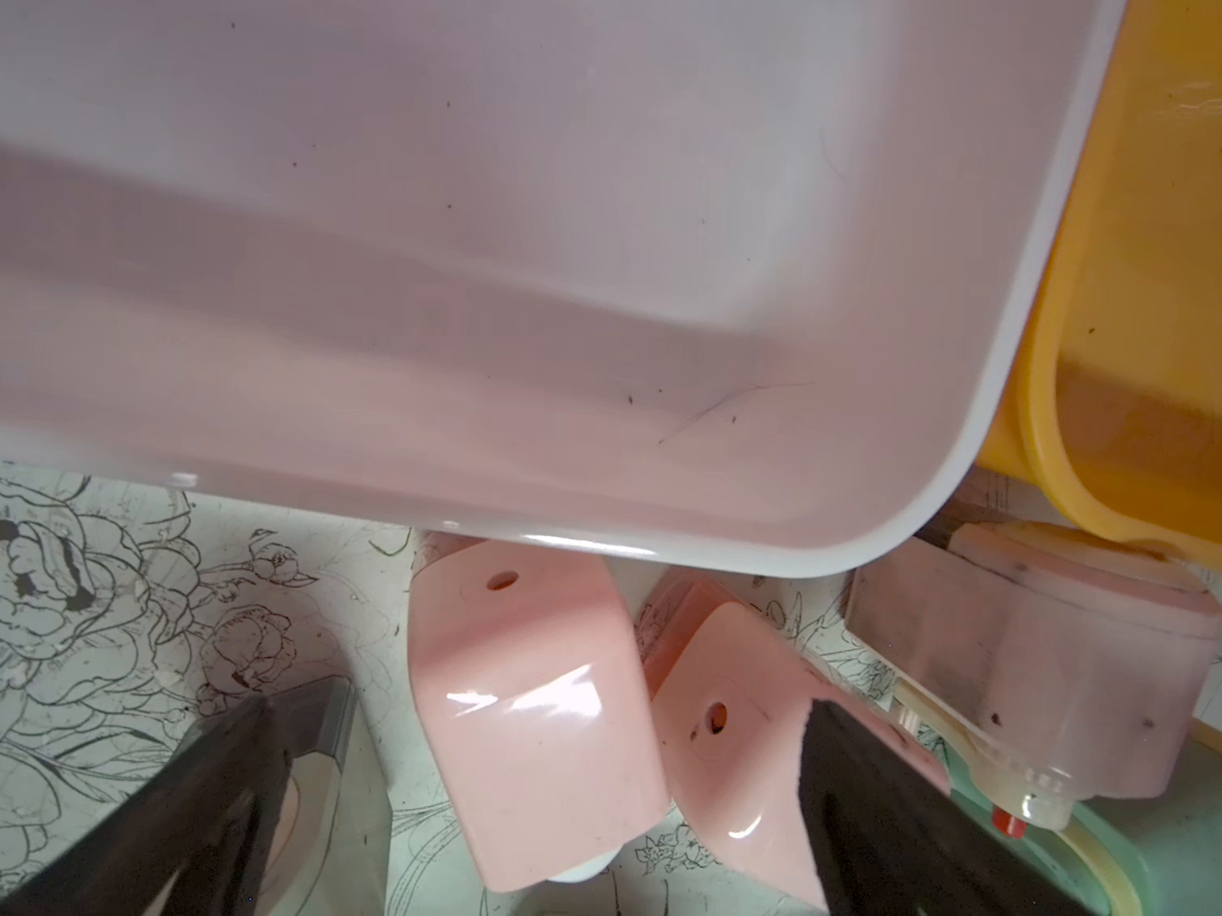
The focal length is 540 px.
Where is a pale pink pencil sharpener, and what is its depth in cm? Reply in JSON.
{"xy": [523, 655], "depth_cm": 12.1}
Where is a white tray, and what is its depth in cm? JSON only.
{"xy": [540, 245], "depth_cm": 17.8}
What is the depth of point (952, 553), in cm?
18.0
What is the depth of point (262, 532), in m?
0.179
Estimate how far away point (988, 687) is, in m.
0.162
